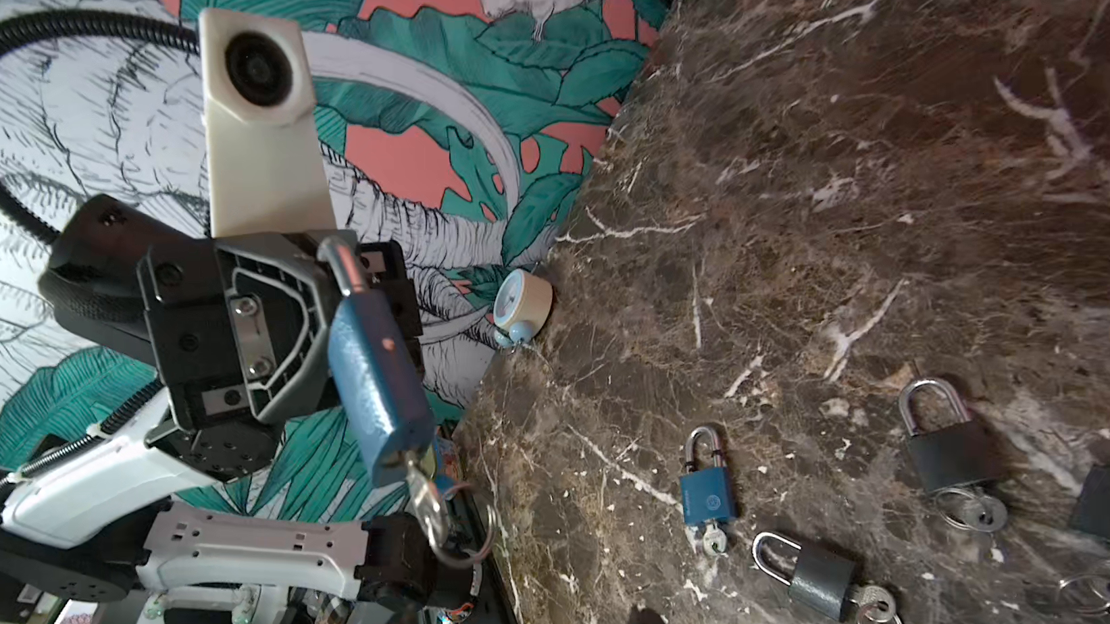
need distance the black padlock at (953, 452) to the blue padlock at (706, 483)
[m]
distance from the black padlock at (953, 452) to the blue padlock at (706, 483) is roughly 0.139 meters

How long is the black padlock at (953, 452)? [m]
In the real world, the longest dimension of the black padlock at (953, 452) is about 0.058 meters.

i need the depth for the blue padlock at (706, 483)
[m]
Along the camera's viewing axis, the blue padlock at (706, 483) is 0.333 meters out.

